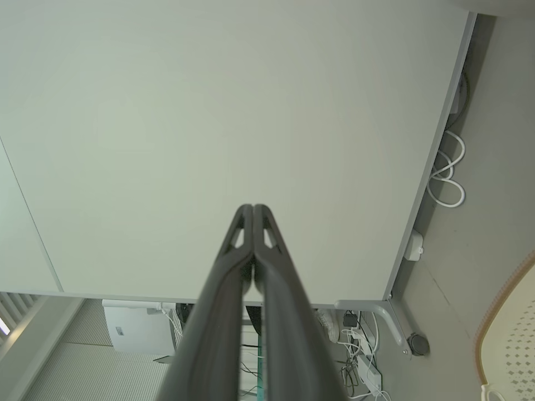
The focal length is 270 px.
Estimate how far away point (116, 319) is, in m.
1.216
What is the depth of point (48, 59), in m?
0.623
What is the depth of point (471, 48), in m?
0.661
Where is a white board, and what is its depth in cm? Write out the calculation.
Pixel: (184, 109)
Opposite edges: (8, 151), (431, 151)
Apparent size = 431 - 8 = 423 px
Actual size ≈ 114.9 cm
Distance from the camera = focal length * actual size / apparent size = 270 * 114.9 / 423 = 73.3 cm
